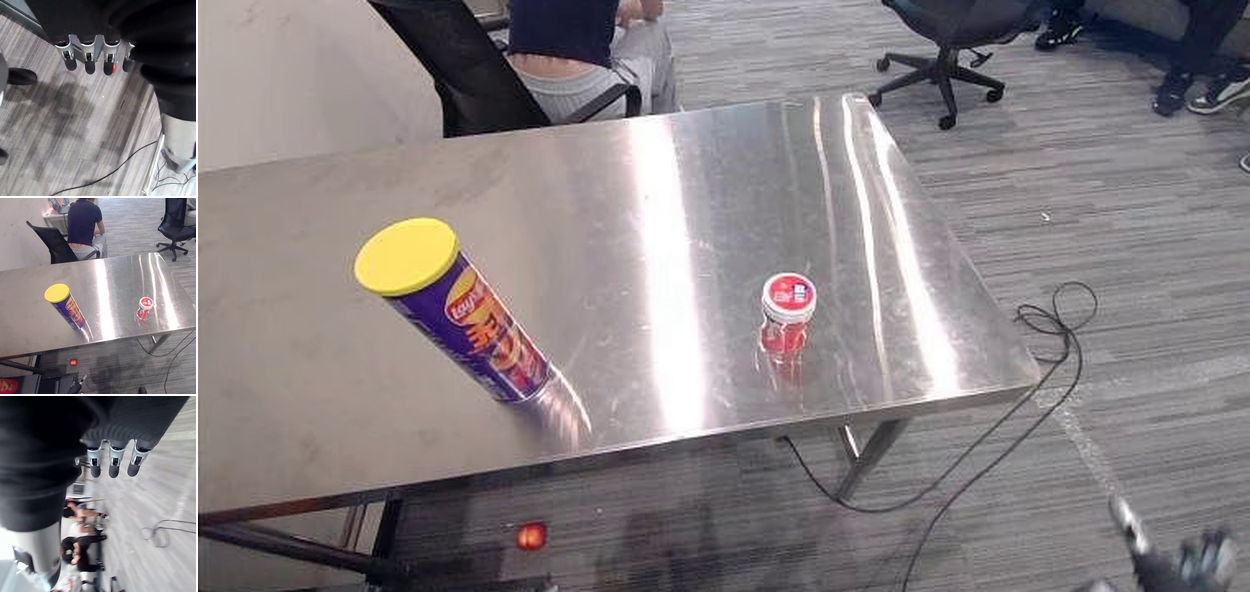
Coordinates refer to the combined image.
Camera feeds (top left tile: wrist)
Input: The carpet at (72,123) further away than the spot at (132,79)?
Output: No
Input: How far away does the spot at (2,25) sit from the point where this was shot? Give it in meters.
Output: 0.493 meters
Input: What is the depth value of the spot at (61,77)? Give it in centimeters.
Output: 57.5 centimeters
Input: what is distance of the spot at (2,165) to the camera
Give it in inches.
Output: 20.5 inches
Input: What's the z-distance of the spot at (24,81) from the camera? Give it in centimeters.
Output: 51.1 centimeters
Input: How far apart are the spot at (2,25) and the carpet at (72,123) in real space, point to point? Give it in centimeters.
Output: 47.3 centimeters
